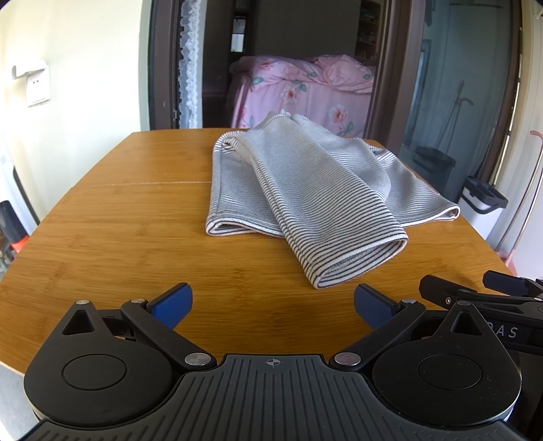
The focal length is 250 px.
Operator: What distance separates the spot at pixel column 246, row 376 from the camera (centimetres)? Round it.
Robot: Close to 5cm.
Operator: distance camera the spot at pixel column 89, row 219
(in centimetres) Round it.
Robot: That's 24cm.
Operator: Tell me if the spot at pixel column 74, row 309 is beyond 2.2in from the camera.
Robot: yes
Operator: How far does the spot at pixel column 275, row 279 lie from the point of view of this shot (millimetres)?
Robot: It's 202mm away.
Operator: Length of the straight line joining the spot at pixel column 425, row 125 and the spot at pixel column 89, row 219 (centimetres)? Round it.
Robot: Roughly 185cm in a straight line.
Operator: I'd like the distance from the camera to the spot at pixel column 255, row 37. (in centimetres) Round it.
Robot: It's 270cm away.
